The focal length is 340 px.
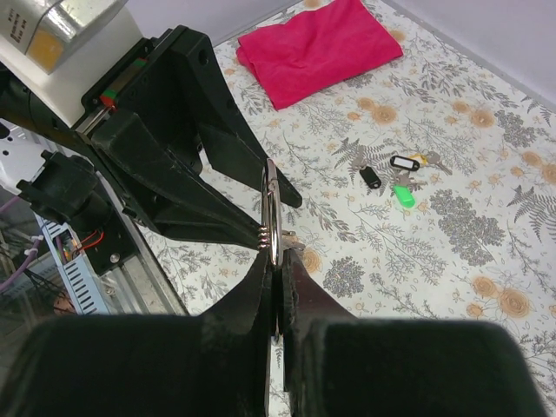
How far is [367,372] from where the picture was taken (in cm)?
3.1

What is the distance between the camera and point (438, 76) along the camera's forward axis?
0.653 meters

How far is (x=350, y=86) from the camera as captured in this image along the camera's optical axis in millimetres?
655

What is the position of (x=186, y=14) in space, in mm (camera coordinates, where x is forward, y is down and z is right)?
(712, -419, -200)

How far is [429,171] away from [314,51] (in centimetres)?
33.2

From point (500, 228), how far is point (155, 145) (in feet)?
1.724

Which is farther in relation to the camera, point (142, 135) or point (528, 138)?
point (528, 138)

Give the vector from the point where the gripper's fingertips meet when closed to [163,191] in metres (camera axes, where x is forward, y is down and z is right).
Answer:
(0.021, -0.029, -0.058)

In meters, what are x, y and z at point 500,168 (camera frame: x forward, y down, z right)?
(0.555, -0.073, 0.362)

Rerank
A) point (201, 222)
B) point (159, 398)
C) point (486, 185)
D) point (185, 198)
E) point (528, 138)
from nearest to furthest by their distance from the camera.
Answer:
1. point (159, 398)
2. point (185, 198)
3. point (201, 222)
4. point (486, 185)
5. point (528, 138)

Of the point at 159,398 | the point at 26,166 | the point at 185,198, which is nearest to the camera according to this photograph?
the point at 159,398

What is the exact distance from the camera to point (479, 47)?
0.673 meters

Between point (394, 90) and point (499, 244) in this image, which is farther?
point (394, 90)

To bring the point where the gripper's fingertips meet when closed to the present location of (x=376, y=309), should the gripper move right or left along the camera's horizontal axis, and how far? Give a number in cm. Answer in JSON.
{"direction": "right", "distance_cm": 13.3}

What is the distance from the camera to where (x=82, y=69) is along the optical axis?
0.150 m

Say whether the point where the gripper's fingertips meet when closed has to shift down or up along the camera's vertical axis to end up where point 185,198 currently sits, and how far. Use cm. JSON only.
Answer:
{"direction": "up", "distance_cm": 2.6}

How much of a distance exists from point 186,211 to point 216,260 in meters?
0.317

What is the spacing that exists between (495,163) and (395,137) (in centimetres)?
16.7

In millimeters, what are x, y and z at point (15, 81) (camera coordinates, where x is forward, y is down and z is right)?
(190, -74, -150)

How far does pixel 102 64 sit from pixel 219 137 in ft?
0.240

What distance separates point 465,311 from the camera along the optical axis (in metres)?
0.459

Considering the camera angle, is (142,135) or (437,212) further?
(437,212)

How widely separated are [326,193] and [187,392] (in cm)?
53.3

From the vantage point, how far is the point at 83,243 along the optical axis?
0.530 metres

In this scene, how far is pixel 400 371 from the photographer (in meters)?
0.031

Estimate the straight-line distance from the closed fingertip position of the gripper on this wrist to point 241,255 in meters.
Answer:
0.375

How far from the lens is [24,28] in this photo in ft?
0.406
